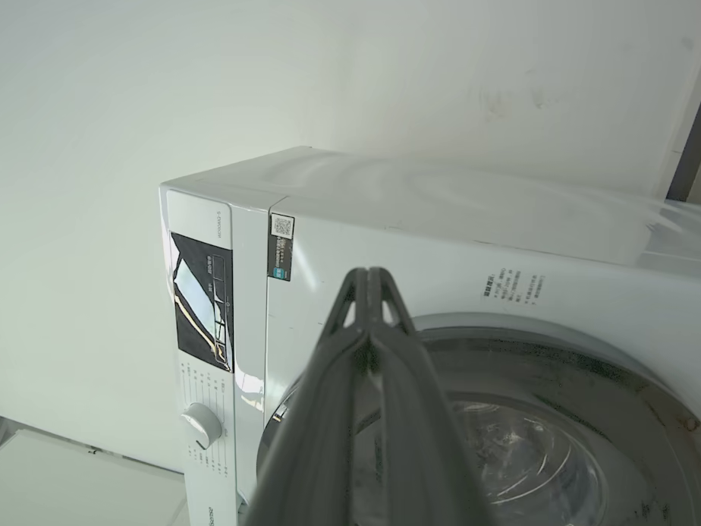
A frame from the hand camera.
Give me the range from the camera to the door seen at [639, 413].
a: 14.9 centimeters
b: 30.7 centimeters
b
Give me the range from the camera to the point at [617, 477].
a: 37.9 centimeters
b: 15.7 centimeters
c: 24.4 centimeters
a
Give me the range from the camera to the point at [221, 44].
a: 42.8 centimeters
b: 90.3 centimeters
b
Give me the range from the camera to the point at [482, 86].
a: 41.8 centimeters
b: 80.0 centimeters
b
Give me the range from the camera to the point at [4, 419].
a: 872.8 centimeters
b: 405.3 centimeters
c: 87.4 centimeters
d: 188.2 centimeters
d
